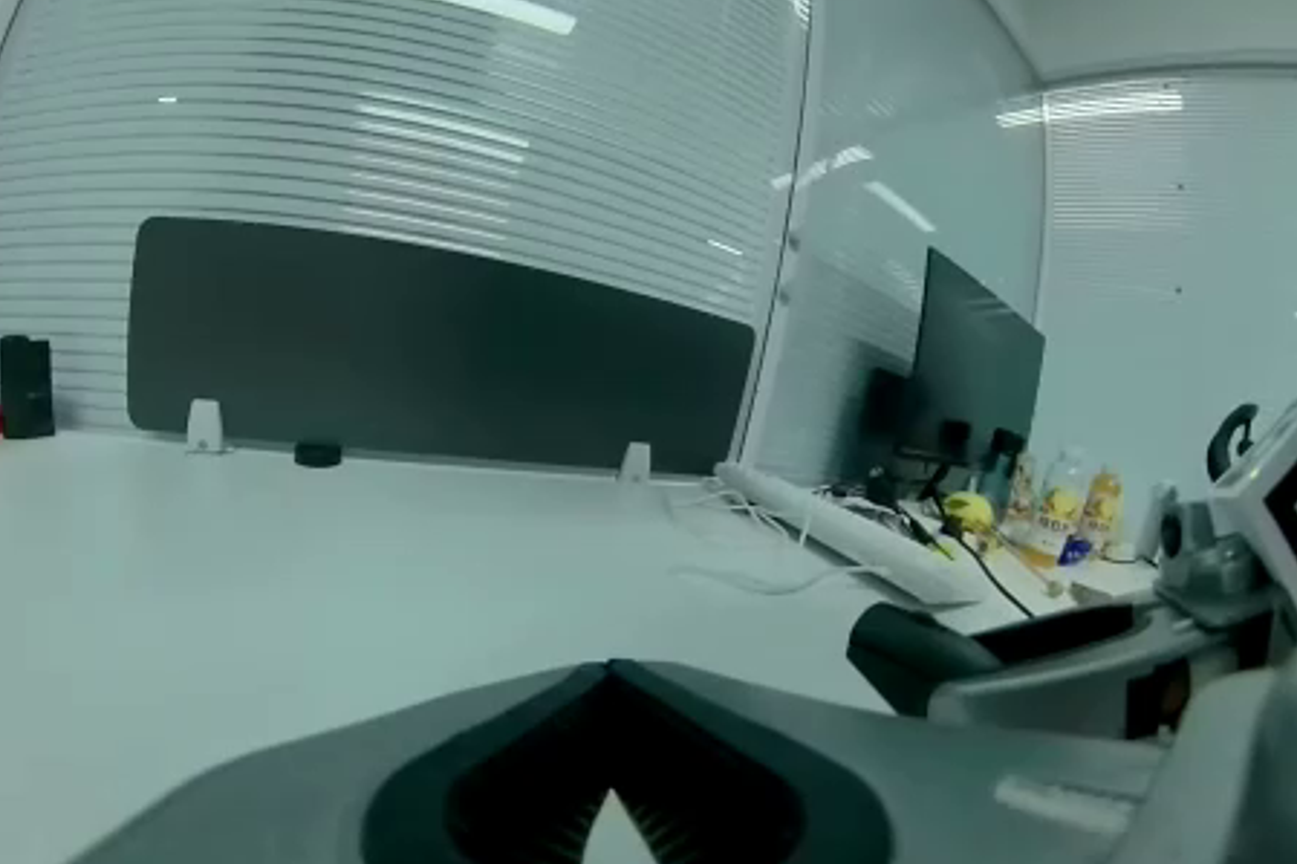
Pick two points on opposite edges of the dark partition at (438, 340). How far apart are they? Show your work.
True size ≈ 23.1 cm
Endpoints: (426, 457), (448, 253)
Apparent size = √((448 − 426)² + (457 − 253)²) = 205 px
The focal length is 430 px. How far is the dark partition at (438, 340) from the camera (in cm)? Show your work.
Distance = focal length × true size / apparent size = 430 × 23.1 / 205 = 48.5 cm
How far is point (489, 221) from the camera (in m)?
0.465
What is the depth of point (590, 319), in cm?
51.1
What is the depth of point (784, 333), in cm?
66.4
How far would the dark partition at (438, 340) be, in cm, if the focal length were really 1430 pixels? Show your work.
Distance = focal length × true size / apparent size = 1430 × 23.1 / 205 = 161.1 cm
